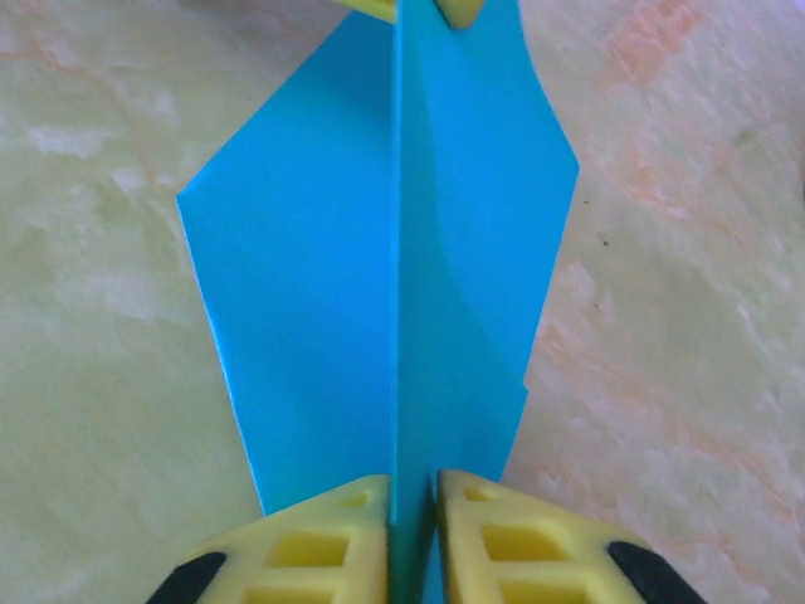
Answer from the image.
Query: For alignment with the paper at <316, 290>, is a rightward move of the end effector required?
(1) No (2) Yes
Result: 1
Query: For the paper at <316, 290>, give the up-or-down offset from the gripper's boresight in the wrist image.
(1) down: 2.6 cm (2) up: 2.6 cm
Result: 2
Query: remaining fingertip advance to the paper at <316, 290>?
(1) 2.1 cm (2) 3.8 cm
Result: 2
